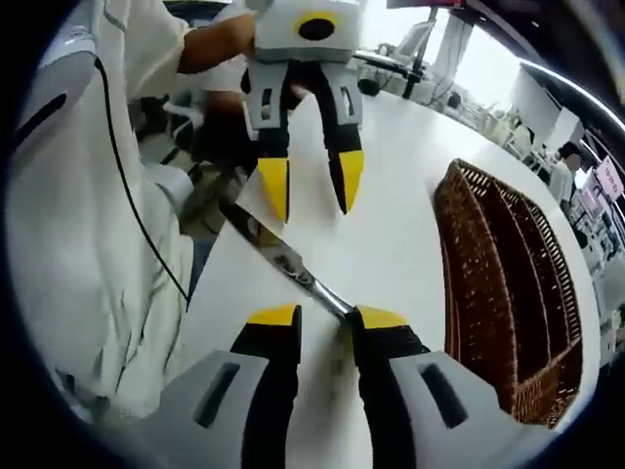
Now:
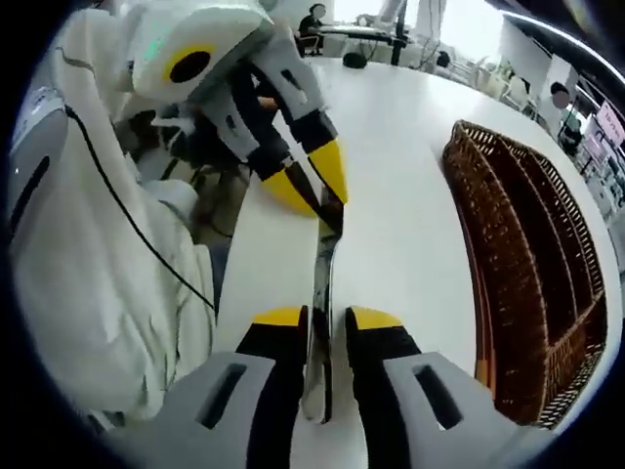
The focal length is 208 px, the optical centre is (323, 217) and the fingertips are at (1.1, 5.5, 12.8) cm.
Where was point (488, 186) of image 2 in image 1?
[475, 223]
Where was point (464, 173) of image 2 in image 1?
[453, 209]
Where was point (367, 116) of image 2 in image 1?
[370, 141]
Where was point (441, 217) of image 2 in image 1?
[424, 247]
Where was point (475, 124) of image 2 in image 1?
[471, 164]
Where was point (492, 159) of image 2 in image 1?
[483, 200]
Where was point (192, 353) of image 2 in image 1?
[158, 337]
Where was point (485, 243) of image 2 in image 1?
[464, 278]
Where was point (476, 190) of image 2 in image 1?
[462, 226]
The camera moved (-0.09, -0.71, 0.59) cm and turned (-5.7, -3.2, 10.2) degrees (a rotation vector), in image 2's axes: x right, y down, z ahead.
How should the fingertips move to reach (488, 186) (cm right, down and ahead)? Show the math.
Same point in image 1: (475, 223)
Lens distortion: too large to triangulate
Depth ~ 13.6 cm
Right of the camera ~ 14.3 cm
Down from the camera ~ -2.7 cm
From the fingertips = (right, down, depth) - fingertips = (14.3, -2.7, 13.6) - (1.1, 5.5, 12.8) = (13.2, -8.2, 0.8) cm
Is that point where the fingertips would close? no
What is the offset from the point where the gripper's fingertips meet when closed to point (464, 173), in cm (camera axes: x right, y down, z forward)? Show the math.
Same point in image 1: (453, 209)
Lens distortion: too large to triangulate
Depth ~ 17.2 cm
Right of the camera ~ 14.3 cm
Down from the camera ~ -4.5 cm
From the fingertips = (right, down, depth) - fingertips = (14.3, -4.5, 17.2) - (1.1, 5.5, 12.8) = (13.2, -10.0, 4.4) cm
Is that point where the fingertips would close? no
